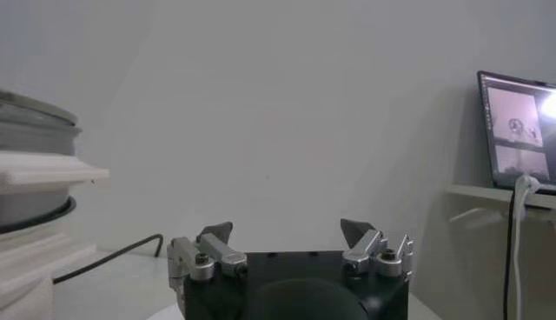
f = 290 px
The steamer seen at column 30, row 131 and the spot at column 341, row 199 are 49.2 cm apart.
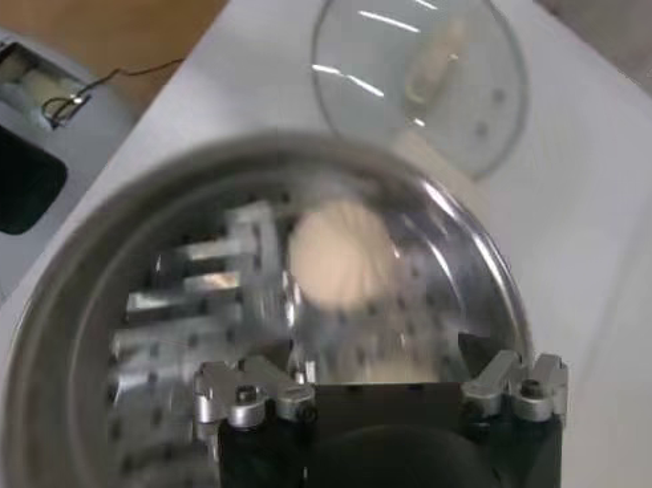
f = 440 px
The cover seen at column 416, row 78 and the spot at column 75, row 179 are 76.9 cm apart.
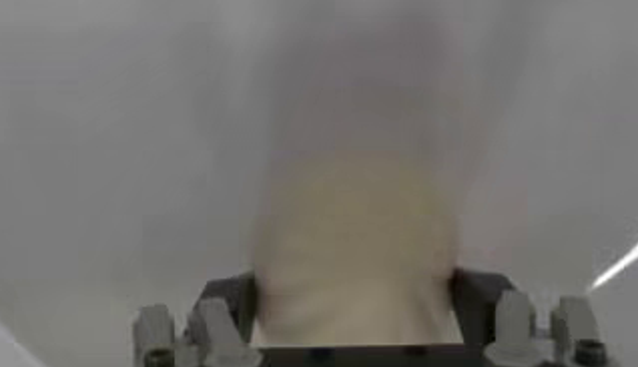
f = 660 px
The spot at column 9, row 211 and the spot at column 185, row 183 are 6.1 cm apart.
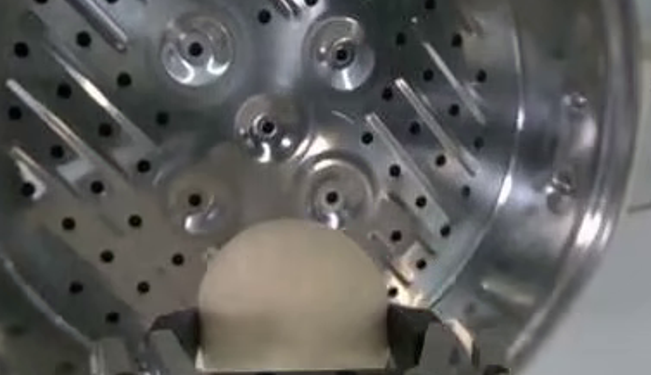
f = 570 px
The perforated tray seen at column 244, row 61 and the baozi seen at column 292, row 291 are 11.5 cm apart.
